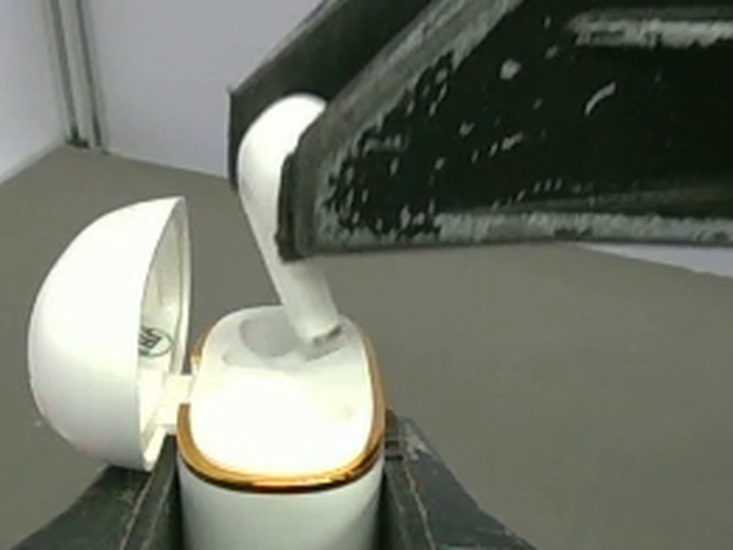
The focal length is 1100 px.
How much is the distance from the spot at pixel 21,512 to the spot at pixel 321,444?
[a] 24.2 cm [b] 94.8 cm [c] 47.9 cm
c
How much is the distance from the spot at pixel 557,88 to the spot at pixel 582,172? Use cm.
1.1 cm
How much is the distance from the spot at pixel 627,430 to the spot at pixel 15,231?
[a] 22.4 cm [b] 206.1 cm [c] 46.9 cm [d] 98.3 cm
c
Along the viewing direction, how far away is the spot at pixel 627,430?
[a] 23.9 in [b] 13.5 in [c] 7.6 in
a
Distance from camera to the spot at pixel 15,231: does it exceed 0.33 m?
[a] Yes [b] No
a
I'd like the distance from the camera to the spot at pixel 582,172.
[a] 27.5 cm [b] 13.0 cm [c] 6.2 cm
b
